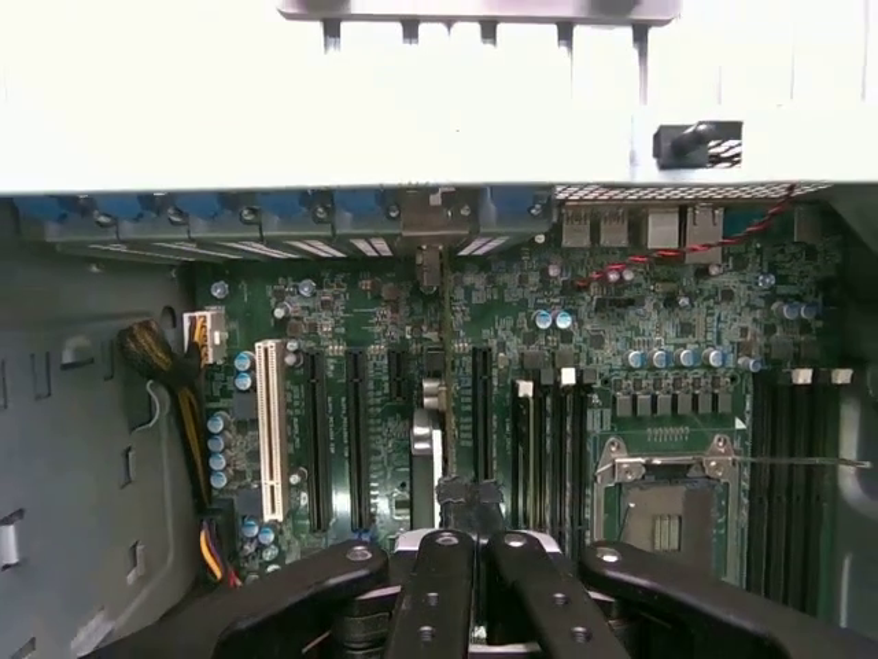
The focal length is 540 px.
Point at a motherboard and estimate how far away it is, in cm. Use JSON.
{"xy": [382, 390], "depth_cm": 26.5}
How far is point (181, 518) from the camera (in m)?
0.25
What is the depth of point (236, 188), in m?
0.11
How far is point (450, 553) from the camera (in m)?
0.10
